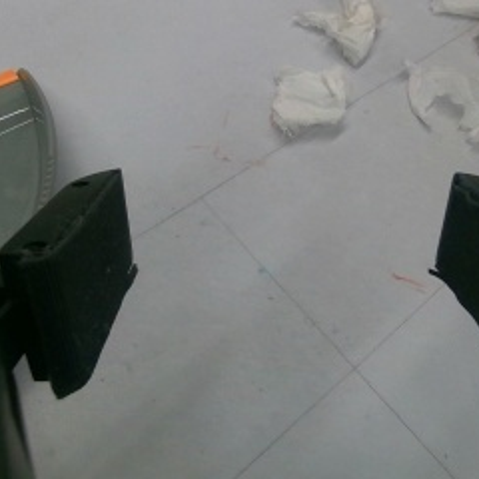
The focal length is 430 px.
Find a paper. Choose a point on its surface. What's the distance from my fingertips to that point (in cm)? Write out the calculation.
Where the fingertips would meet: pixel (278, 220), depth ≈ 10.8 cm
Paper: pixel (314, 92), depth ≈ 21.8 cm
Ahead = object depth − fingertip depth = 21.8 − 10.8 = 11.0 cm
Right of the fingertips ≈ 2.3 cm
Down from the fingertips ≈ -7.0 cm
Distance = √(ahead² + right² + down²) = √(11.0² + 2.3² + (-7.0)²) = 13.2 cm
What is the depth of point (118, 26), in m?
0.242
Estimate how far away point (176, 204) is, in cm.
18.5
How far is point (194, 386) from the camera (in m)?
0.148
